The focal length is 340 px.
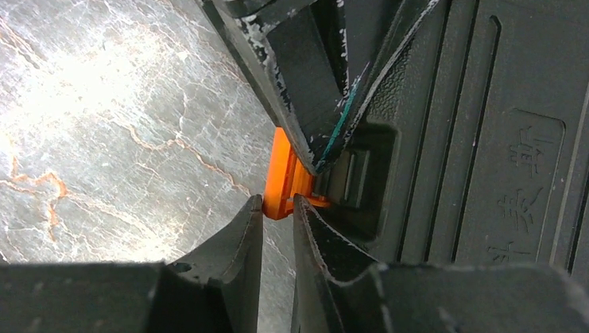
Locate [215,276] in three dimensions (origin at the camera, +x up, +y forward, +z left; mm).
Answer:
(-21, 66, 15)

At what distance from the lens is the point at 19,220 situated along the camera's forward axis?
6.22 inches

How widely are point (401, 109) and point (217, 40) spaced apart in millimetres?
100

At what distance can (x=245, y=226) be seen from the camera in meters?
0.103

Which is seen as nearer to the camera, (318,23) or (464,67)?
(318,23)

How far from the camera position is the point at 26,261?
160mm

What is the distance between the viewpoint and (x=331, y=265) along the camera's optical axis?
0.247 ft

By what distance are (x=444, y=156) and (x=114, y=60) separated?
155 millimetres

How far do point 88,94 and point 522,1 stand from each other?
0.192 m

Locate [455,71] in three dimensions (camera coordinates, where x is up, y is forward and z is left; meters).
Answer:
(0.036, 0.131, -0.060)

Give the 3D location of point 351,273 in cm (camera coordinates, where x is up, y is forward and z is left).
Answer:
(-2.1, 6.9, -1.1)

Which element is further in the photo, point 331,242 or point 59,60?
point 59,60

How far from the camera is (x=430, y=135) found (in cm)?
13.0

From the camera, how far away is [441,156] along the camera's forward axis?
0.435ft

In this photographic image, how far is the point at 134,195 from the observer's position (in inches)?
6.68

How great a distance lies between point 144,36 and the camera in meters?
0.164

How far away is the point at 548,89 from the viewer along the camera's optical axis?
0.465ft

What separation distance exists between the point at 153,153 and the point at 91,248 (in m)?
0.056

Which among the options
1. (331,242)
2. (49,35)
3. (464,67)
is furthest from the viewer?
(49,35)

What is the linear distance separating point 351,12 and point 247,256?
2.86 inches

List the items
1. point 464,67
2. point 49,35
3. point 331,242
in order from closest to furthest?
point 331,242 < point 464,67 < point 49,35

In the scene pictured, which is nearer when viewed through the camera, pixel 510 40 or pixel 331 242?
pixel 331 242

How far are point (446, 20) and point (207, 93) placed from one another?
0.112 meters
